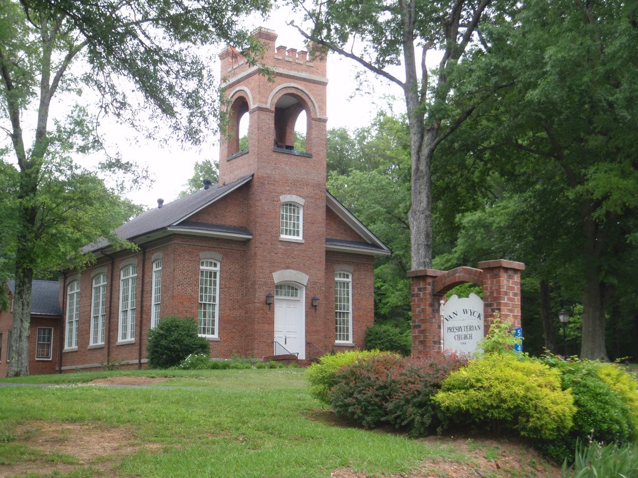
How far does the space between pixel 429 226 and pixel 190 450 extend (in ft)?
49.2

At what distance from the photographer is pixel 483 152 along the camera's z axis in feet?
87.5

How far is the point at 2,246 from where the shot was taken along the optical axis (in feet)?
96.2

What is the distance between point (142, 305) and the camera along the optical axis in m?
29.3

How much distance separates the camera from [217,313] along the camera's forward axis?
28000mm

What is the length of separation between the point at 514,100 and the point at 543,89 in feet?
9.36

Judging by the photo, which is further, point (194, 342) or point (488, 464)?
point (194, 342)

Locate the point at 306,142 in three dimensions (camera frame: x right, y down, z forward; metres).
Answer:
(-0.47, -3.69, 29.97)

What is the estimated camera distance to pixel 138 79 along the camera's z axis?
1261 centimetres

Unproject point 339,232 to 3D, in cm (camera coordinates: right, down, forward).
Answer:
(84, -26, 3148)

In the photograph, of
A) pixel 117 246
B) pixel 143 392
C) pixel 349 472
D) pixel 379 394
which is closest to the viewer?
pixel 349 472

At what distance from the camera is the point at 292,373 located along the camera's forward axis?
846 inches

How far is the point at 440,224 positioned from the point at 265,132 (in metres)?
7.35

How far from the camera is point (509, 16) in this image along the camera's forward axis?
81.7ft

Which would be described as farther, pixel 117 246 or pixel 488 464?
pixel 117 246

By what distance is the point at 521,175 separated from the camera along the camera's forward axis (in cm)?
2861

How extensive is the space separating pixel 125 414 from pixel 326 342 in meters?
18.9

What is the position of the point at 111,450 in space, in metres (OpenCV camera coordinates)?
(-2.38, 2.43, 8.96)

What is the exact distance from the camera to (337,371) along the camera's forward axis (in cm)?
1173

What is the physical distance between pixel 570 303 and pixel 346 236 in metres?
15.3

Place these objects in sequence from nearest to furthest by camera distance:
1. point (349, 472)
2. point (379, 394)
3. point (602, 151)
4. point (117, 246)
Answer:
point (349, 472) < point (379, 394) < point (602, 151) < point (117, 246)

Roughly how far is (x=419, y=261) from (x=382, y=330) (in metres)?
9.20

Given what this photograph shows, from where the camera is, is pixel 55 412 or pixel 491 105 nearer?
pixel 55 412
